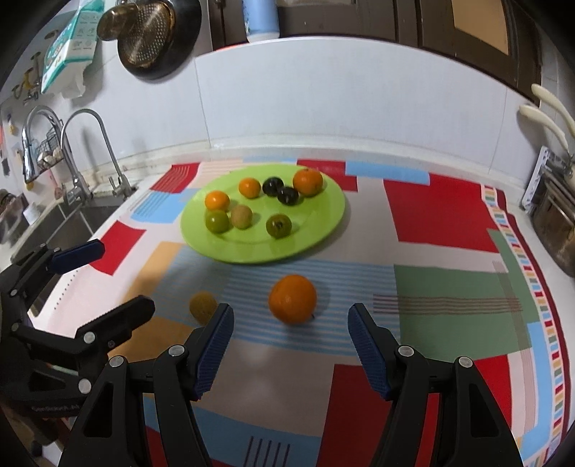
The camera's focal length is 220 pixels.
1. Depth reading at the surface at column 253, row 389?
14.1 centimetres
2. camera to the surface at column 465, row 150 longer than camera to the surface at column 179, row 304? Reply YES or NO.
YES
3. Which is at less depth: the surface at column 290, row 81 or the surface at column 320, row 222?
The surface at column 320, row 222
